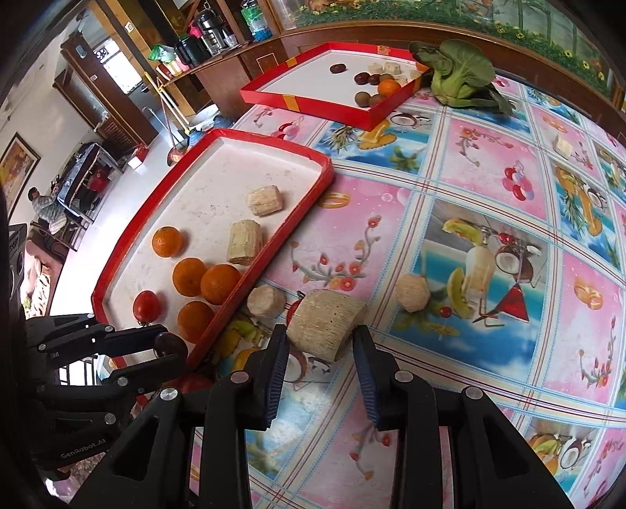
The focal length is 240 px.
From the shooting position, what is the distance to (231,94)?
115.3 centimetres

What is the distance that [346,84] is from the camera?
298 mm

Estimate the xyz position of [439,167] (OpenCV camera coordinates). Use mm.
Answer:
(121, -103, 207)

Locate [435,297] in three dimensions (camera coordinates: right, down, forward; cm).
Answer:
(8.7, 2.1, 16.4)

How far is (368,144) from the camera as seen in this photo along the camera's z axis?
0.24 metres

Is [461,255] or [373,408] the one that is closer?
[373,408]

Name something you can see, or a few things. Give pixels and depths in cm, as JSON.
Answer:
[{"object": "pale sugarcane chunk", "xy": [327, 327], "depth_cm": 10.6}]

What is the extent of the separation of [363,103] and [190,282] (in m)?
0.29

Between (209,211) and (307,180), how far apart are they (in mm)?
116

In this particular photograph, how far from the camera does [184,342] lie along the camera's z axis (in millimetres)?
146

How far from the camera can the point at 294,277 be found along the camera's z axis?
0.661 ft

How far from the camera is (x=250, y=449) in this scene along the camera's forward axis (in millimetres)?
150

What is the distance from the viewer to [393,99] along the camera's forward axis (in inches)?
9.41

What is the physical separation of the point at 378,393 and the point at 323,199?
0.19m

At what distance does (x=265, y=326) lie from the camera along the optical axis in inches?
7.50

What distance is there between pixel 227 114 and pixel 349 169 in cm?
163.0

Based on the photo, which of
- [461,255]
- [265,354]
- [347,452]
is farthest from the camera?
[461,255]

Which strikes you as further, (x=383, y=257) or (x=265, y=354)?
(x=383, y=257)
